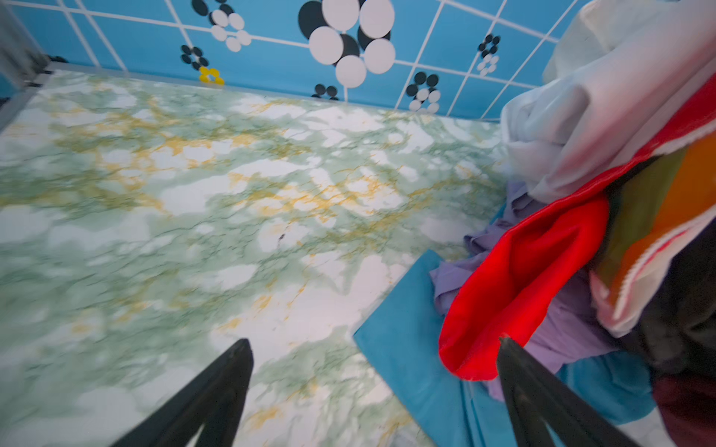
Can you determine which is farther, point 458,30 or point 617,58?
point 458,30

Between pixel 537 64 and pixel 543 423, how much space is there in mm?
585

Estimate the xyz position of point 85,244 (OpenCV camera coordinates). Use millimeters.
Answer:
(-294, 35, 255)

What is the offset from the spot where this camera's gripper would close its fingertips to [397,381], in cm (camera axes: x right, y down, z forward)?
(2.6, 11.5, 16.0)

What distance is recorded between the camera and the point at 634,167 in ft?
0.565

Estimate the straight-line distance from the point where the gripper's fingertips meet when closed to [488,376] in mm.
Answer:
185

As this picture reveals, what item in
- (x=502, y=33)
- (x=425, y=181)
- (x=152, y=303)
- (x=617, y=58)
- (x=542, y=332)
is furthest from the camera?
(x=502, y=33)

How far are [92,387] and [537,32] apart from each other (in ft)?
2.335

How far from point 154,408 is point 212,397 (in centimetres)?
21.6

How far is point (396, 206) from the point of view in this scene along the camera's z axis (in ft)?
1.208

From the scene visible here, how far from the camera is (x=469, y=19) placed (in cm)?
41.1

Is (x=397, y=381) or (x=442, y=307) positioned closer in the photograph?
(x=397, y=381)

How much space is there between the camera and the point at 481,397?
261 mm

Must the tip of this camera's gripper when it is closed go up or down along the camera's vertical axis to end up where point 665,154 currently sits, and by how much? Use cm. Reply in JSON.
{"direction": "up", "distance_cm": 8.1}

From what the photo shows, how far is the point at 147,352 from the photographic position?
22.4 centimetres

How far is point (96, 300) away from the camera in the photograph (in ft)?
0.769

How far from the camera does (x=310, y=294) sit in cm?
27.9

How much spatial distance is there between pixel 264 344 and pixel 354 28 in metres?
0.433

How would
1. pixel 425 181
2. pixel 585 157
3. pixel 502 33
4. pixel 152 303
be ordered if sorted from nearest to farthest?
pixel 585 157 < pixel 152 303 < pixel 425 181 < pixel 502 33

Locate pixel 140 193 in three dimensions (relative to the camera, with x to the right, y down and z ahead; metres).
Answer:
(-0.275, -0.016, 0.294)

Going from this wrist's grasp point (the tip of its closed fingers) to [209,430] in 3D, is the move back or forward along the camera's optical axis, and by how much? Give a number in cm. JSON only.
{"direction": "back", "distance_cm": 1.7}

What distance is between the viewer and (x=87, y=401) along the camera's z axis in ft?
0.660

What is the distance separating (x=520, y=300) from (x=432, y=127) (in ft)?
1.159

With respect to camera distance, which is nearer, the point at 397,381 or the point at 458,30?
the point at 397,381

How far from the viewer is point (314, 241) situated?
31.2cm

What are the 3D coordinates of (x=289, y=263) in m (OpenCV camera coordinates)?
(-0.098, 0.061, 0.292)

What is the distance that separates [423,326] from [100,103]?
51.0 centimetres
